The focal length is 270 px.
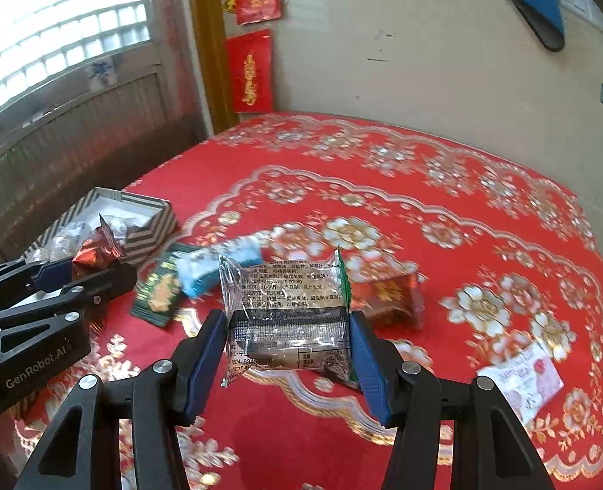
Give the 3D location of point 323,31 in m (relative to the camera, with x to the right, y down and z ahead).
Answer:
(0.063, -0.510, 0.484)

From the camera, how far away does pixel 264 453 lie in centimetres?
13.0

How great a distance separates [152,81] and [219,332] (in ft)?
2.438

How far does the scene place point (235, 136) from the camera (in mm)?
537

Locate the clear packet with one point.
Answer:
(287, 312)

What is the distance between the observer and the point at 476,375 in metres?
0.154

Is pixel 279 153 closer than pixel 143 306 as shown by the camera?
No

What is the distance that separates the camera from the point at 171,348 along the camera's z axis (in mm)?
187

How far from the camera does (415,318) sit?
0.586 feet

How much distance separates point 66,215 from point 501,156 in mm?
855

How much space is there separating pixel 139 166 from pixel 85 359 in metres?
0.600

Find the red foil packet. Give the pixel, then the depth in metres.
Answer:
[95, 247], 0.124 metres

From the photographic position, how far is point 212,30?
1.841 feet

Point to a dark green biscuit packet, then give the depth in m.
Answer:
(157, 295), 0.216 m

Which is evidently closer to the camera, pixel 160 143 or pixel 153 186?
pixel 153 186

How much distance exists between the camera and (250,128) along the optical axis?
571 mm

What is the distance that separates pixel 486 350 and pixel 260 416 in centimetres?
18.4

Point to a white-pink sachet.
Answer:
(520, 379)

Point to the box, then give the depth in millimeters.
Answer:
(151, 226), 263 millimeters

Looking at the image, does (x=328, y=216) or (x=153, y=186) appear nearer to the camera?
(x=328, y=216)

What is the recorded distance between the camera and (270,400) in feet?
0.519

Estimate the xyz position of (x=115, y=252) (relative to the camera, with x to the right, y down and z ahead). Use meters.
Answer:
(-0.107, 0.003, 0.127)
